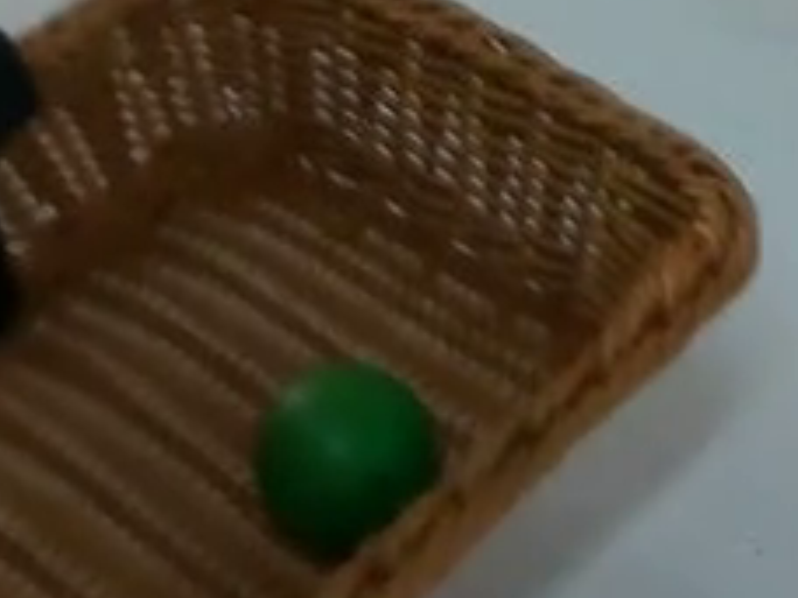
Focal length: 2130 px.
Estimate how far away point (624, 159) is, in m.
0.577
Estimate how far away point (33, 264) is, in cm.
61.8
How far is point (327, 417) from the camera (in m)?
0.534
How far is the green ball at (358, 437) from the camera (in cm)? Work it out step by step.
Real size ≈ 4.9 cm
Edge pixels: (271, 517), (411, 390)
Size in pixels = √((411 - 271)² + (517 - 390)²) = 189 px
Distance = focal length × real size / size in pixels = 2130 × 4.9 / 189 = 55.2 cm
